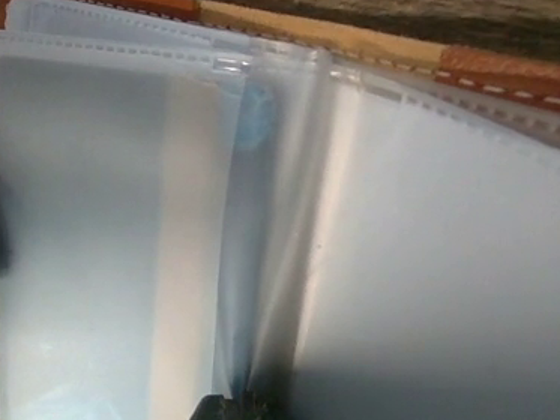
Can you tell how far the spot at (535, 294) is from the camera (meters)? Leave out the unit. 0.067
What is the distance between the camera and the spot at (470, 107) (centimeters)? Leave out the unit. 7.0
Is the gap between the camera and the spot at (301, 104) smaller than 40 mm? No
